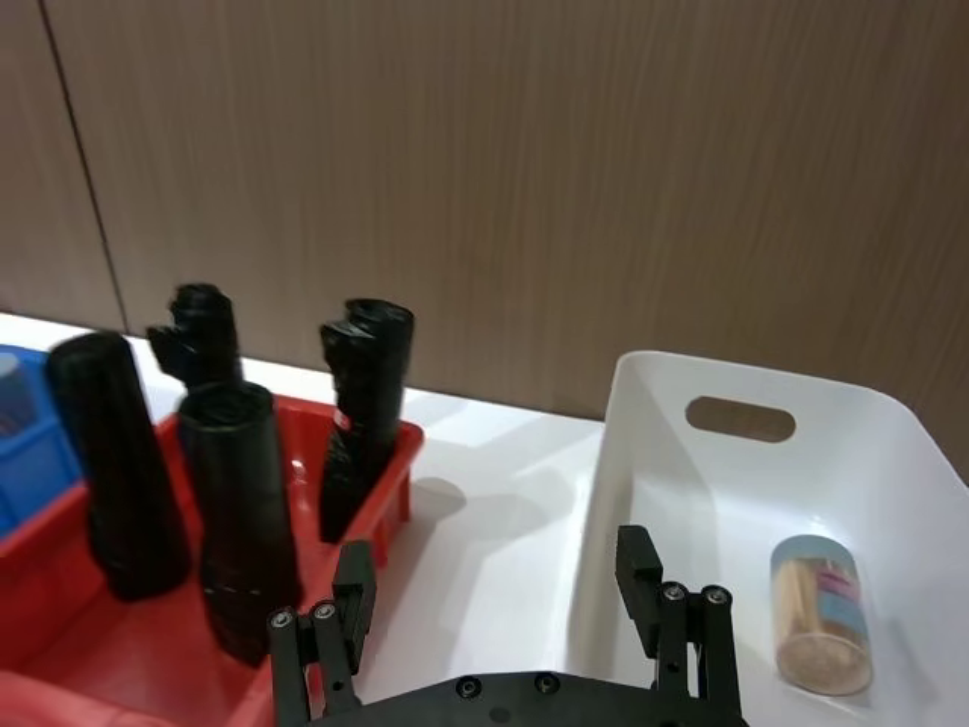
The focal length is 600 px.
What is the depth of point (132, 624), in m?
0.347
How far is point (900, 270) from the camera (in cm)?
45.1
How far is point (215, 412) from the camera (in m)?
0.264
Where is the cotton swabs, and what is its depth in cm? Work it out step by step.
Position in the image: (818, 614)
Opposite edges: (816, 537), (826, 694)
Apparent span = √((826 - 816)² + (694 - 537)²) = 157 px
True span ≈ 8.7 cm
Distance from the camera = focal length × true span / apparent span = 600 × 8.7 / 157 = 33.2 cm
